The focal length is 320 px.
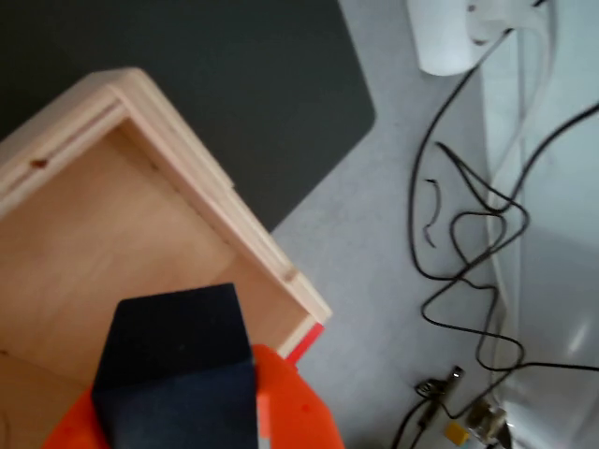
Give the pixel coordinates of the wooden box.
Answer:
(220,182)

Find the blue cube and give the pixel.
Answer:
[177, 360]

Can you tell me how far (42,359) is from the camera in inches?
7.76
